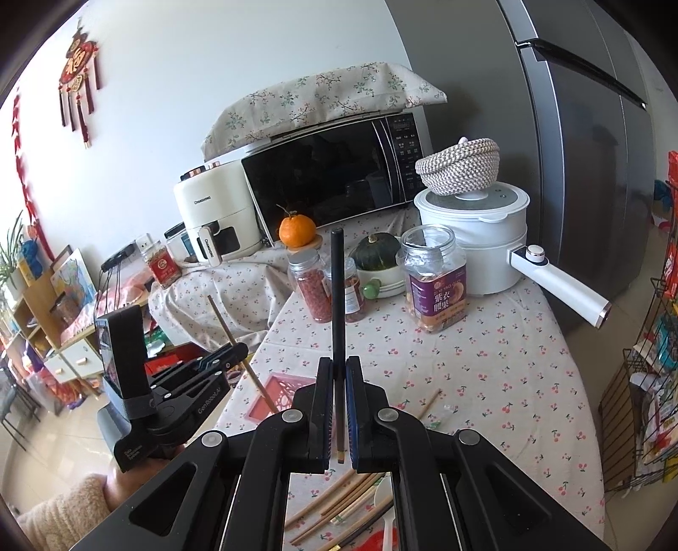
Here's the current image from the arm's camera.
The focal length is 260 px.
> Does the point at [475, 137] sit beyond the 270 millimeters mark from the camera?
Yep.
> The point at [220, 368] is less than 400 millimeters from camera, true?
Yep.
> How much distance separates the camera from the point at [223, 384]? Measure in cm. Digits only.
19.1
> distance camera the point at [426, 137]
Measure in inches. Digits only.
31.9
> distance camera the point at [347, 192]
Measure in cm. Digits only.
62.8
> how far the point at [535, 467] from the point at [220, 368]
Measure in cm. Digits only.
37.1
